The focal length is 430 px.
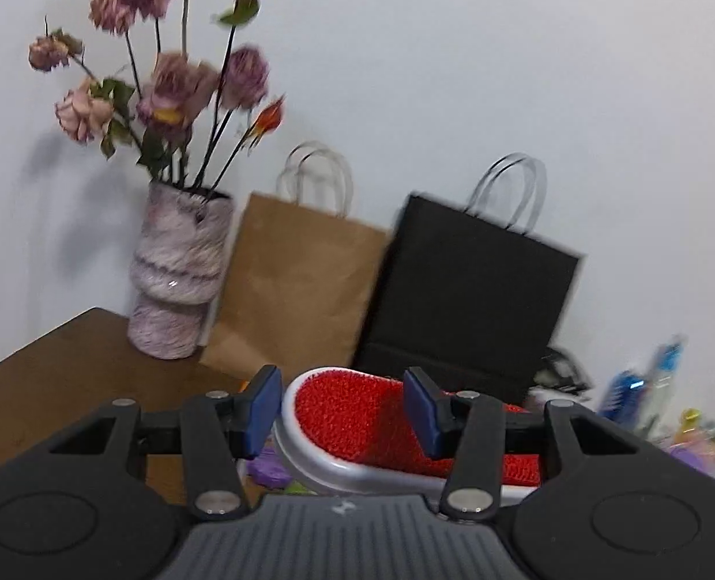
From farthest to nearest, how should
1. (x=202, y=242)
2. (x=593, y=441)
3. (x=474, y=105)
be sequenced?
(x=474, y=105) > (x=202, y=242) > (x=593, y=441)

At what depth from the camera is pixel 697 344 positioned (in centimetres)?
68.9

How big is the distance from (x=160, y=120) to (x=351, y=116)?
293 millimetres

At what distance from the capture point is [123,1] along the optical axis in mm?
323

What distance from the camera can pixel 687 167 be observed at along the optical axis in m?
0.607

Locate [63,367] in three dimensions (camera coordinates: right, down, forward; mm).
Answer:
(-369, 102, 447)

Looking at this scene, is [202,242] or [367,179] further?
[367,179]

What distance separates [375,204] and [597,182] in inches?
14.82

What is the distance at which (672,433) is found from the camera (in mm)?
699

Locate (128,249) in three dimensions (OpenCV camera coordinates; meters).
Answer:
(-0.379, -0.065, 0.642)

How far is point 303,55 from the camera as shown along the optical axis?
22.57 inches

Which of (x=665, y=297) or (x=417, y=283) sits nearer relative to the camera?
(x=417, y=283)

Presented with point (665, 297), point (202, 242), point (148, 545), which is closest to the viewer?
point (148, 545)

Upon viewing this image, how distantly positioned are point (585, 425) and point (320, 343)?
51.3cm

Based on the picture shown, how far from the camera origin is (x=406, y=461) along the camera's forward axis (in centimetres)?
13.4

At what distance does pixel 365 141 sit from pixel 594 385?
1.957ft

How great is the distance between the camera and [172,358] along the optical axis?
22.61 inches

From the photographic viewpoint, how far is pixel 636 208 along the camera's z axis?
24.70 inches

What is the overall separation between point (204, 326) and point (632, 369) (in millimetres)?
774

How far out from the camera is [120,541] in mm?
46

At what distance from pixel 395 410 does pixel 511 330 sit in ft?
1.468

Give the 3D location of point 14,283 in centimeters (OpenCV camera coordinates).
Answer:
(-67.6, -0.5, 65.4)

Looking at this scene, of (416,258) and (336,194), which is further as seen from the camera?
(336,194)
